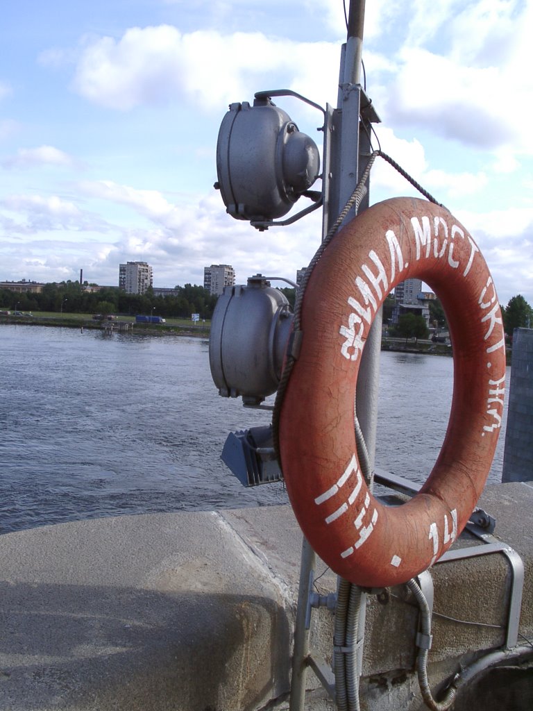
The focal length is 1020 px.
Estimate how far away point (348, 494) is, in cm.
183.3
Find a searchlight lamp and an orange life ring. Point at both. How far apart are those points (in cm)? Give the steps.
Searchlight lamp: pixel (264, 162), depth ≈ 205.3 cm
Orange life ring: pixel (332, 391), depth ≈ 181.3 cm
Difference in the image plane ≈ 47.0 cm
Depth difference = 205.3 - 181.3 = 24.0 cm
Distance = sqrt(difference in the image plane^2 + depth difference^2) = sqrt(47.0^2 + 24.0^2) = 52.8 cm
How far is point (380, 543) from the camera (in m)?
1.903
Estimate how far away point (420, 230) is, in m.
1.989
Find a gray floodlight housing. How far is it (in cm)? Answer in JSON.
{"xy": [248, 341], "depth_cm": 209.5}
